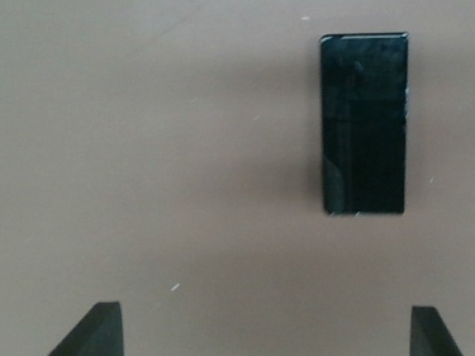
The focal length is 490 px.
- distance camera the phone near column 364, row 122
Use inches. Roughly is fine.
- 16in
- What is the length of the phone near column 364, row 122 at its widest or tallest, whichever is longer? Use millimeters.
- 152mm
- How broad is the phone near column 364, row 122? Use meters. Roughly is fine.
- 0.07m
